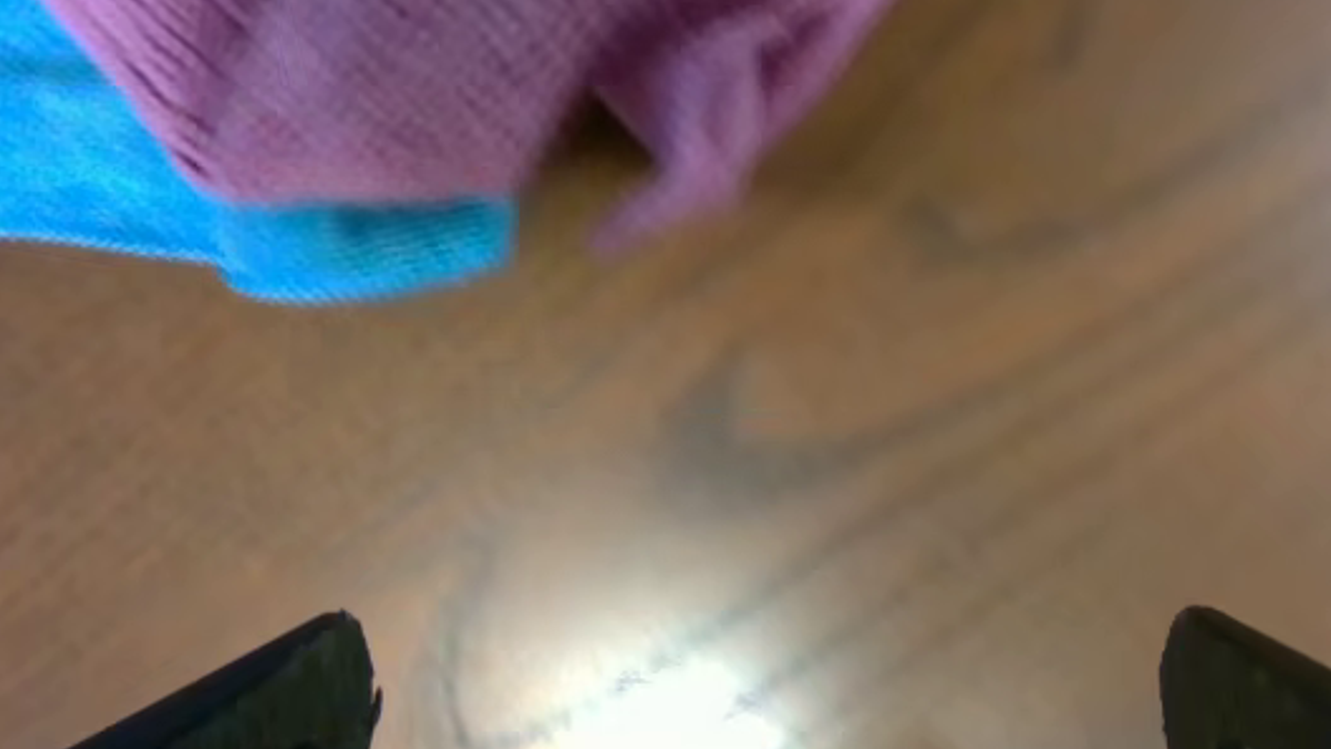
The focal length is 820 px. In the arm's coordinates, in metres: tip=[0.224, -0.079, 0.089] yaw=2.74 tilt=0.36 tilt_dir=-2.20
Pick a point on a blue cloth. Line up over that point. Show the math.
Blue cloth: at (69, 180)
Spot straight below the gripper: (719, 485)
Error right in the image ≈ -0.139 m
Error up in the image ≈ 0.069 m
Image right, in the arm's axes = (cos(yaw), sin(yaw)) = (cos(2.74), sin(2.74)) = (-0.920, 0.391)
Image up, in the arm's axes = (-sin(yaw), cos(yaw)) = (-0.391, -0.920)
Move = error right · image right + error up · image up = -0.139 · (-0.920, 0.391) + 0.069 · (-0.391, -0.920) = (0.101, -0.118) m
Goal = tip + move = (0.224, -0.079) + (0.101, -0.118) = (0.325, -0.197) m
Distance to move = √(0.101² + (-0.118)²) = 0.155 m
Lined up already (within 0.02 m)? 0.155 ≥ 0.02, so no
